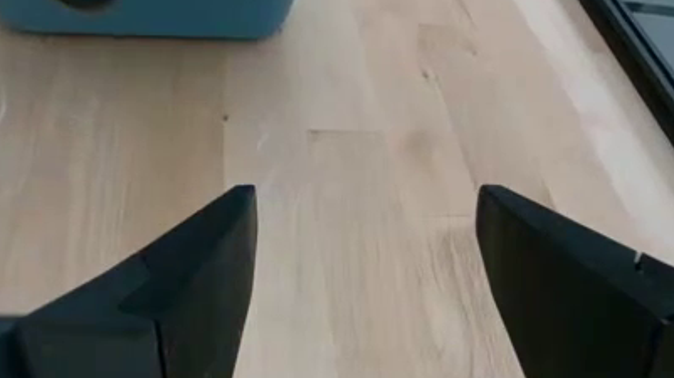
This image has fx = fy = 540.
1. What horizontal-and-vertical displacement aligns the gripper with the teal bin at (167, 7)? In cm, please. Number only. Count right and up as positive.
[-9.4, 0.3]
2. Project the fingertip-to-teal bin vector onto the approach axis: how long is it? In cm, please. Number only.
21.2
